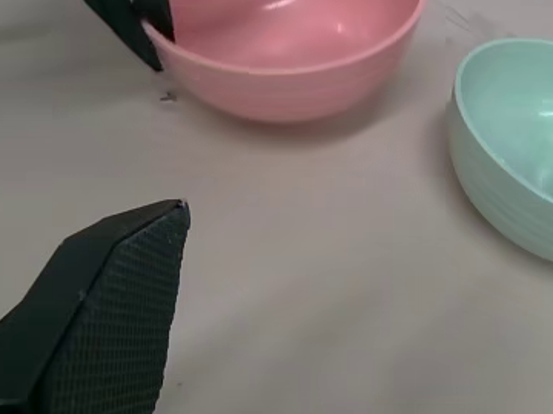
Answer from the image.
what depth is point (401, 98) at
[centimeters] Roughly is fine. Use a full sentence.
Point (401, 98) has a depth from the camera of 33 cm.
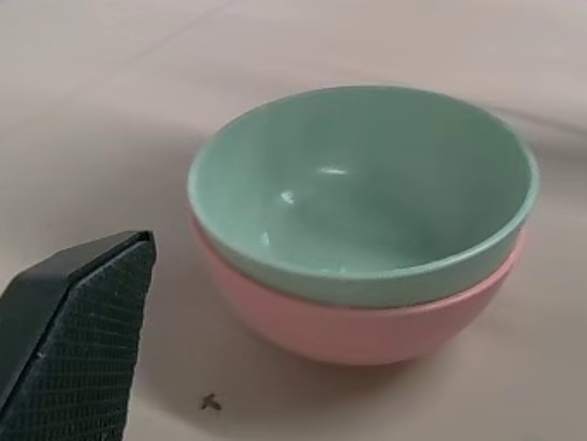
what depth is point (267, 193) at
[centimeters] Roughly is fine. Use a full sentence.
Point (267, 193) has a depth from the camera of 32 cm.
